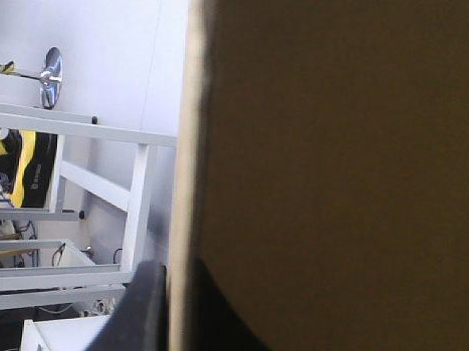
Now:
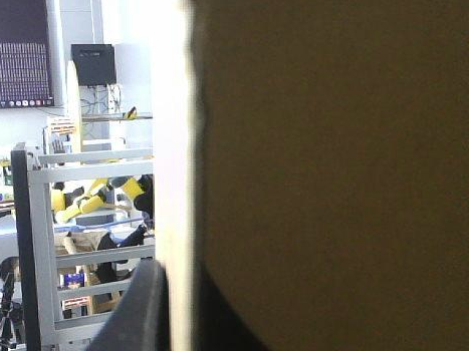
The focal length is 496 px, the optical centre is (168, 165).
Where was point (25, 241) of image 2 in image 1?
out of view
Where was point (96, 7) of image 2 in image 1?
out of view
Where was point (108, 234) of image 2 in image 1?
out of view
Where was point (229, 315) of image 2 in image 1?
on the gripper
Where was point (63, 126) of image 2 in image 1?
out of view
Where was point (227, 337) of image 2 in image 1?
on the gripper
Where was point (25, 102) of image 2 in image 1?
out of view
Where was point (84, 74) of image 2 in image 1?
out of view
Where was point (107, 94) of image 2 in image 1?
out of view
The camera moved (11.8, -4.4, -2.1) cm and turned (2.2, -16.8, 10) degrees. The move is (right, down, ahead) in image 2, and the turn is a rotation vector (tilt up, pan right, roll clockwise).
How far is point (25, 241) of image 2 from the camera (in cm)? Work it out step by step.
Same point in image 1: out of view, so can't triangulate
Depth ≈ 164.2 cm
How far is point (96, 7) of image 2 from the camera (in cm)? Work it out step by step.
Same point in image 1: out of view, so can't triangulate
Depth ≈ 570.0 cm
